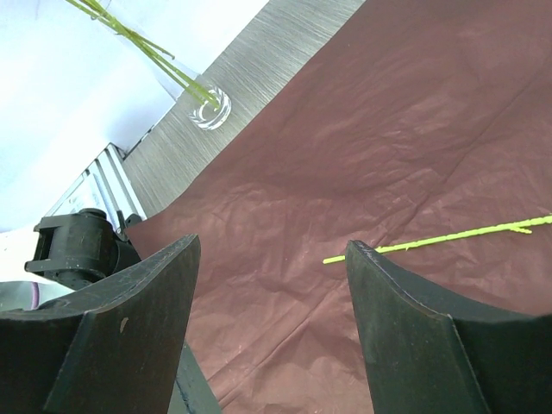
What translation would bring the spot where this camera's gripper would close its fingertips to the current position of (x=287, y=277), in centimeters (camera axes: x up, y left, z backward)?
(-6.0, -1.4, -22.7)

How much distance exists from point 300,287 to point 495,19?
363mm

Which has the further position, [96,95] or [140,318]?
[96,95]

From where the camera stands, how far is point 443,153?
0.34m

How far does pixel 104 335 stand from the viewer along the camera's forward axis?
70 millimetres

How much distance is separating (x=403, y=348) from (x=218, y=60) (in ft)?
2.00

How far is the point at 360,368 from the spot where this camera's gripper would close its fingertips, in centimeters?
21.5

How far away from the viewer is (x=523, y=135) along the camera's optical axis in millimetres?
312

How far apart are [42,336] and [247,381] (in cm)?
34.3

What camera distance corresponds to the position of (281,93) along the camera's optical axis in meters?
0.49

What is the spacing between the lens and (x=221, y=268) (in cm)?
42.4

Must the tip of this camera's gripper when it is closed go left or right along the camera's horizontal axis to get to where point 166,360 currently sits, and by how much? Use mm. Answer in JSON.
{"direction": "left", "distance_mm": 33}

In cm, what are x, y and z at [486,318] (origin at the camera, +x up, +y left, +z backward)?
(-2.1, -3.9, -6.2)

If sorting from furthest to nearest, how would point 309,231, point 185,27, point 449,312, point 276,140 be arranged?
1. point 185,27
2. point 276,140
3. point 309,231
4. point 449,312

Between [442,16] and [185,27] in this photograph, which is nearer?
[442,16]

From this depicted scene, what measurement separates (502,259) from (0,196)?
2.654ft

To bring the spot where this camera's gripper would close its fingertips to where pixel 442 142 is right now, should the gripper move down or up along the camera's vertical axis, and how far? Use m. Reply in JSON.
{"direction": "up", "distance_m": 0.084}

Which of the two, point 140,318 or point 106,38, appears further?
point 106,38

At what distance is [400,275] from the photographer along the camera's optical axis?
0.10m

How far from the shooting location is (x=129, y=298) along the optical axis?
0.266 feet

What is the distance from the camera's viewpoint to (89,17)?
52.5 cm

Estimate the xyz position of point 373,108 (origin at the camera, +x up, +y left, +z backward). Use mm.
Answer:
(118, -114, -402)

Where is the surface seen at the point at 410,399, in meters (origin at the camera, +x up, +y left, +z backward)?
(-0.047, -0.032, -0.081)

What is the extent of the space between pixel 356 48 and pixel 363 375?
1.290 feet

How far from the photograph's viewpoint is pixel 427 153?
1.148 feet

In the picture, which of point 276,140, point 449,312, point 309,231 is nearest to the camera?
point 449,312

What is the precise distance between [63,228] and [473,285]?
16.95 inches
